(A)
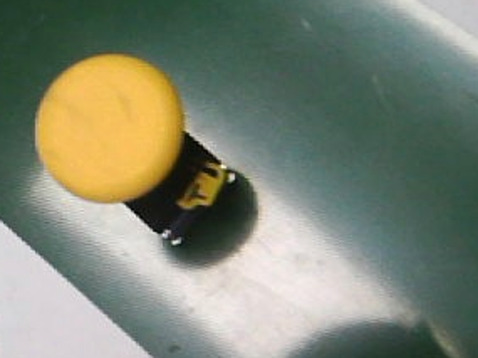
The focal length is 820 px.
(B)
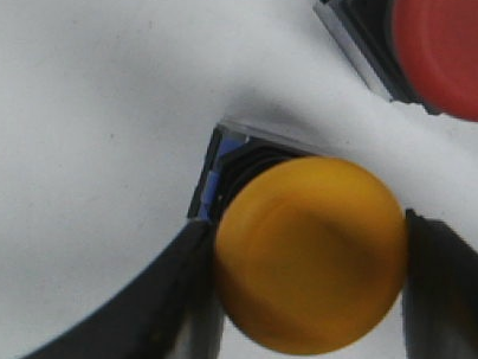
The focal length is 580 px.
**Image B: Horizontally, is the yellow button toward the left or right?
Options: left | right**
right

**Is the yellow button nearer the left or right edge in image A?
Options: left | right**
left

